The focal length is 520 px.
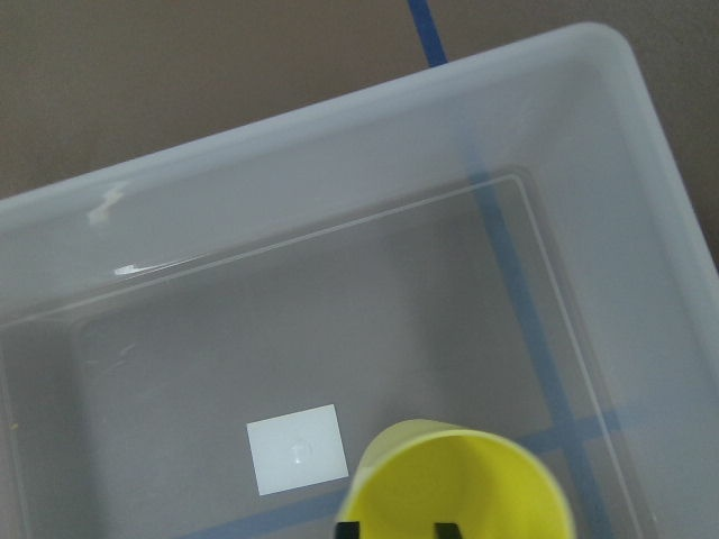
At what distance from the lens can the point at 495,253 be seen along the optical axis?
262 millimetres

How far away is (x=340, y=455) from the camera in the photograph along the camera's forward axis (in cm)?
25.2

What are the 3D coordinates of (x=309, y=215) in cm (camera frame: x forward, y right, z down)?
(26.5, -2.6, -2.9)

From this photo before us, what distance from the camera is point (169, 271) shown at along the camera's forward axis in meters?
0.274

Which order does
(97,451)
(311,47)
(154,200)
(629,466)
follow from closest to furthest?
(154,200)
(629,466)
(97,451)
(311,47)

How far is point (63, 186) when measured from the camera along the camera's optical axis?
178mm

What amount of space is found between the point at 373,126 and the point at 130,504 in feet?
0.704

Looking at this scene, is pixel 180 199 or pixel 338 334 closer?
pixel 180 199

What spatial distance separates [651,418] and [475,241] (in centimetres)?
10.9

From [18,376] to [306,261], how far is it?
16.2 centimetres

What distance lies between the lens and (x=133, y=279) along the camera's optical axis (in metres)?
0.275

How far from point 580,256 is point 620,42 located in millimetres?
100

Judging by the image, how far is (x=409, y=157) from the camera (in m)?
0.229

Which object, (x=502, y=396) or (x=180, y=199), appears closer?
(x=180, y=199)

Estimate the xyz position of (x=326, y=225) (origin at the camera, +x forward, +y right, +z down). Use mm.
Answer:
(271, -17, -25)

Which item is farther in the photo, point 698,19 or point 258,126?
point 698,19

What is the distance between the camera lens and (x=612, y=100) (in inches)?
7.10

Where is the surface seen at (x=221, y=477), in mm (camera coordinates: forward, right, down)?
(255, -67, 100)

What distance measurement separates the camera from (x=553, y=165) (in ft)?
0.798

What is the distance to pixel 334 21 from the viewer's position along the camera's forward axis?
28.9 cm

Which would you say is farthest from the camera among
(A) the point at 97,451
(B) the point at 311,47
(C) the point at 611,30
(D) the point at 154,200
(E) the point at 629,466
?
(B) the point at 311,47

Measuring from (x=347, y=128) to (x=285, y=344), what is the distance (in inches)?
4.70

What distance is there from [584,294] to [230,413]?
18.0 cm
